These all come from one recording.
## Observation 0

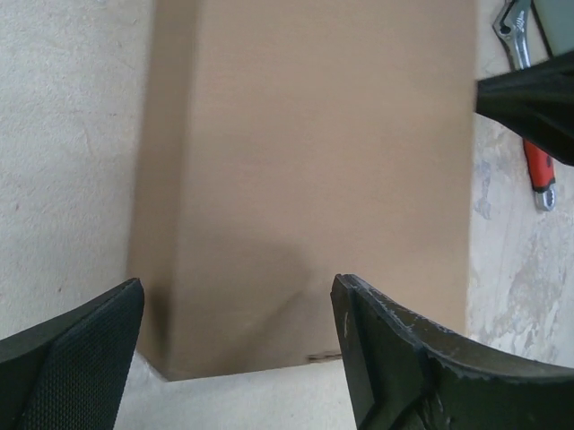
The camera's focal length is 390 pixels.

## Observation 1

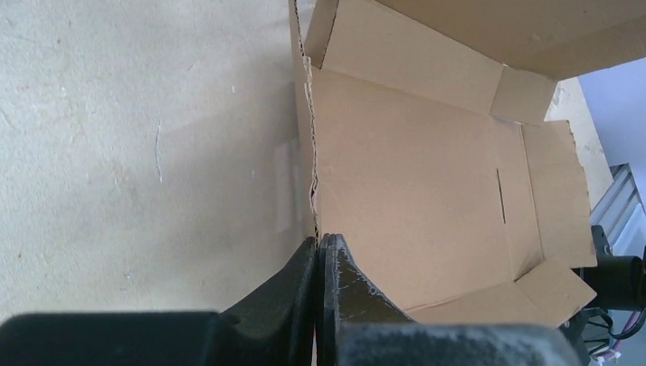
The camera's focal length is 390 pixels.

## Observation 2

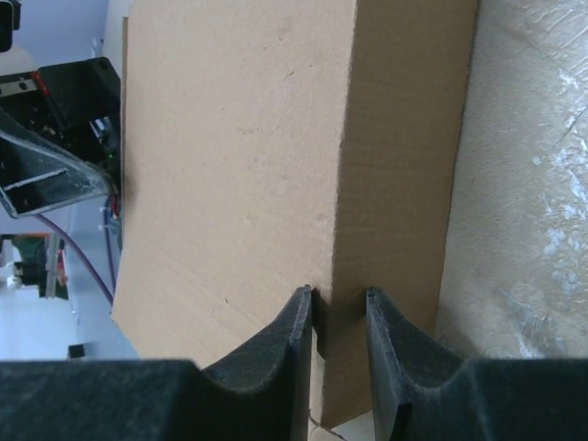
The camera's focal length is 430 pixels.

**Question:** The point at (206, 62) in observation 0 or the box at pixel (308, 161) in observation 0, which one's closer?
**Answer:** point at (206, 62) in observation 0

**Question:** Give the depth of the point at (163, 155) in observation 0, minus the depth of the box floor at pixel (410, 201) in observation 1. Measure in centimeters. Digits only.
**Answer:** -16.3

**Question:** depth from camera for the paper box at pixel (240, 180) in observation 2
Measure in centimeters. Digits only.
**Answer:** 18.5

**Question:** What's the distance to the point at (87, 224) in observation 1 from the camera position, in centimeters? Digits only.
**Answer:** 20.5

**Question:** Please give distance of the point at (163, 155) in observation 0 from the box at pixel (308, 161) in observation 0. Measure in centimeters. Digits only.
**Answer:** 6.1

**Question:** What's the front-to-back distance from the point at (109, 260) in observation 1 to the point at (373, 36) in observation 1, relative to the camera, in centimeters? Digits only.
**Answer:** 8.6

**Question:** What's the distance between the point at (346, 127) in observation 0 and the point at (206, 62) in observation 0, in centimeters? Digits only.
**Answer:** 7.0

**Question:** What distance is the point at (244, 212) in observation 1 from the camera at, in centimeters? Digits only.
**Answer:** 25.2

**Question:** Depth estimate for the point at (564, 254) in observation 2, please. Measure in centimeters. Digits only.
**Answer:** 12.8

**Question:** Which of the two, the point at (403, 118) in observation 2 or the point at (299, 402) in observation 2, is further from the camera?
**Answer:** point at (403, 118) in observation 2

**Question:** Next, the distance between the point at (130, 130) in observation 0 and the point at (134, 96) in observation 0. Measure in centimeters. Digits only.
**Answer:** 1.7

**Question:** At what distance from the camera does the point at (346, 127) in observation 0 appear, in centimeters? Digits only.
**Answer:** 18.0

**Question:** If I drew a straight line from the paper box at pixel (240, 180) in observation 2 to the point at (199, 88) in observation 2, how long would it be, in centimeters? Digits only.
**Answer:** 6.4

